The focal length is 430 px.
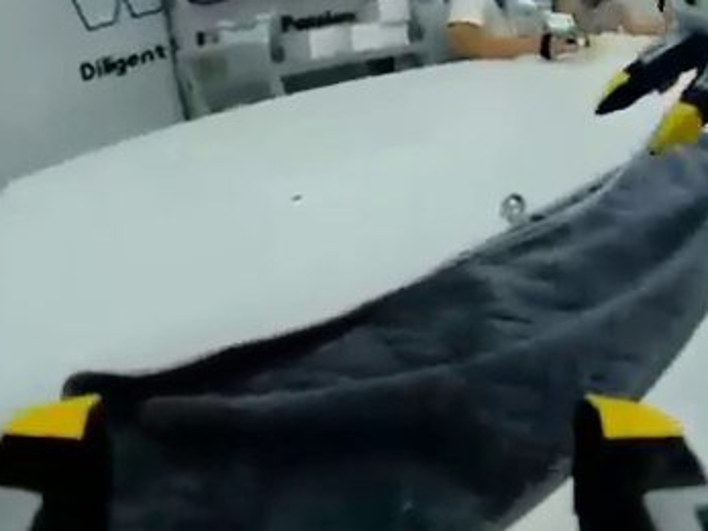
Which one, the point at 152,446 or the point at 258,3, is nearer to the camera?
the point at 152,446

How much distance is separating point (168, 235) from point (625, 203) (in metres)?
0.425

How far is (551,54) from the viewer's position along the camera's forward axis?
1.097 m

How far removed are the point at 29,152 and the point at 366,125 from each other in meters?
2.194

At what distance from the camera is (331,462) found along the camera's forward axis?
16.5 cm

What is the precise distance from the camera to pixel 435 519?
142 mm

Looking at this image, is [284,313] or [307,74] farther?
[307,74]

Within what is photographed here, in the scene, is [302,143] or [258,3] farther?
[258,3]

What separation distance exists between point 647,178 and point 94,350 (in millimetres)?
492

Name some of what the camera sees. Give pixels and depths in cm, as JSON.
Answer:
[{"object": "dark grey towel", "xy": [390, 393], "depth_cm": 18.2}, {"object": "white table", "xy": [231, 227], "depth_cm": 39.4}]

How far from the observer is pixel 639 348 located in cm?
19.1

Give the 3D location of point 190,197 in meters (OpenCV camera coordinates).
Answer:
(-0.194, -0.077, 0.478)

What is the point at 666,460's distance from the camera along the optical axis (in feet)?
0.222

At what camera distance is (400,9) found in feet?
7.180

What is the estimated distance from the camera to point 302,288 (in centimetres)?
30.0

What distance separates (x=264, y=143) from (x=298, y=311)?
1.350ft

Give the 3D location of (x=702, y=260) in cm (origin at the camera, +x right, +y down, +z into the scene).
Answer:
(25.2, 0.7, 23.3)

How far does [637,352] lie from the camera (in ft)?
0.620
